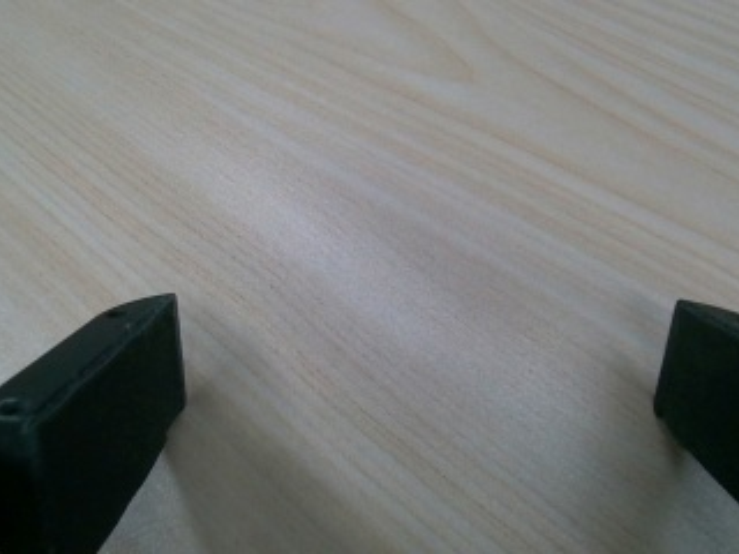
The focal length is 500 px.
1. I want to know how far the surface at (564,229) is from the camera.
Approximately 12 centimetres.
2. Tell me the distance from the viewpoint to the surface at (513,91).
Depth: 14 centimetres.
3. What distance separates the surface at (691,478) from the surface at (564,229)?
Estimated: 6 centimetres.
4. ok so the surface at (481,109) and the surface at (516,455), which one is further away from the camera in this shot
The surface at (481,109) is deeper.
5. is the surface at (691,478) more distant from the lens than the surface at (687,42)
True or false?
false
